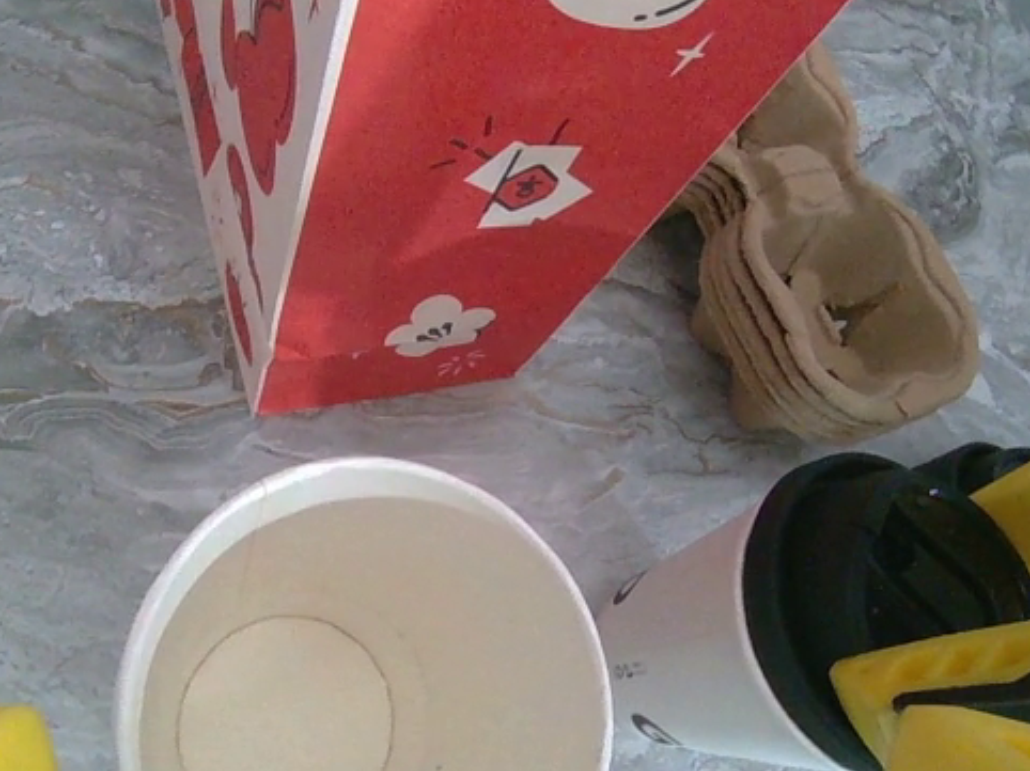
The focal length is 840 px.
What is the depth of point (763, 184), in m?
0.343
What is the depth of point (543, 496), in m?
0.334
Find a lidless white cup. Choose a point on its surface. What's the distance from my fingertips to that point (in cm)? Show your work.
Where the fingertips would meet: at (468, 754), depth ≈ 9.3 cm
Lidless white cup: at (364, 716), depth ≈ 24.4 cm
Forward = object depth - fingertip depth = 24.4 - 9.3 = 15.1 cm
Right of the fingertips ≈ -2.8 cm
Down from the fingertips ≈ 4.6 cm
Straight-line distance = √(forward² + right² + down²) = √(15.1² + (-2.8)² + 4.6²) = 16.0 cm
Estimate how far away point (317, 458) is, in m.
0.308
